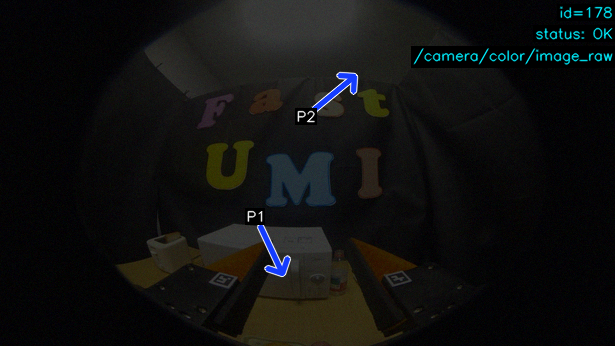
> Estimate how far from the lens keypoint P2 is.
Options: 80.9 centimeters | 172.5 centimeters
172.5 centimeters
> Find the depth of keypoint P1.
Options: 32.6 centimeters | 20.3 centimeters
32.6 centimeters
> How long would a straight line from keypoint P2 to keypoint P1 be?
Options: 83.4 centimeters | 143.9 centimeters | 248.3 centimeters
248.3 centimeters
